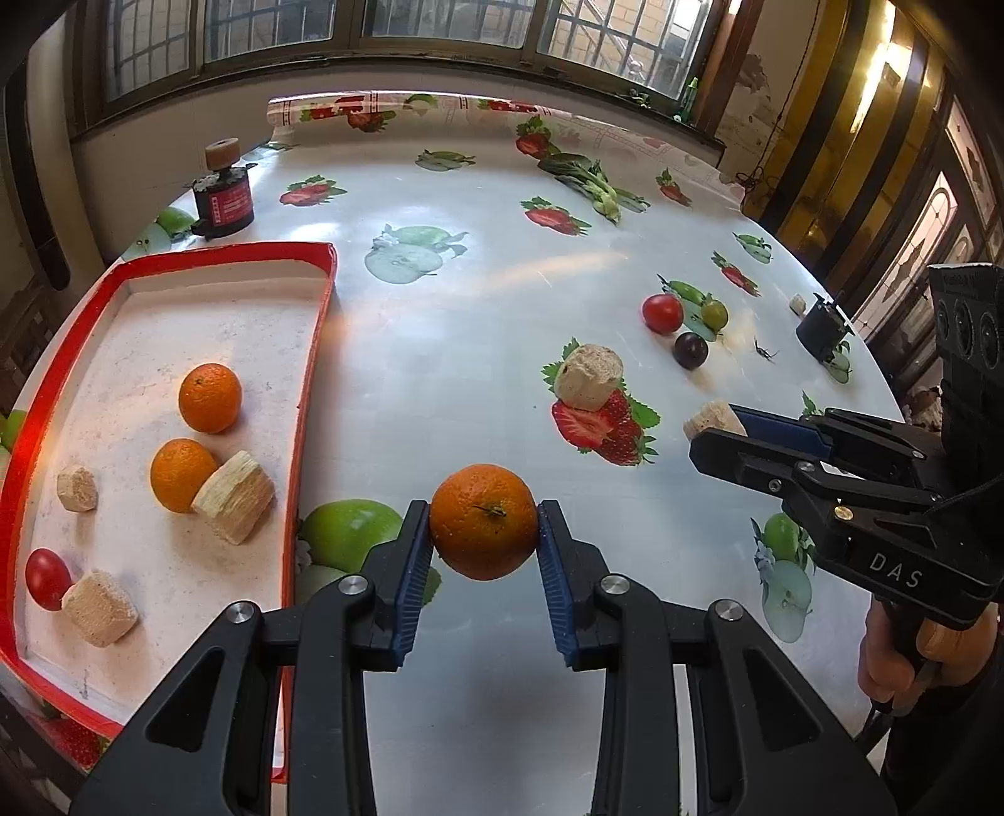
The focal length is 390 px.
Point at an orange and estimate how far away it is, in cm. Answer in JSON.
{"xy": [482, 514], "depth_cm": 10.6}
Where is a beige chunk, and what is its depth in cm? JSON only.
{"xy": [587, 378], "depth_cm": 20.7}
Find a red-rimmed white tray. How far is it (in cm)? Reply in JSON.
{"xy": [245, 307], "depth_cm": 22.3}
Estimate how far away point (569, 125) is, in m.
0.489
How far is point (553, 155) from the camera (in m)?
0.477
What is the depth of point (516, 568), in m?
0.111
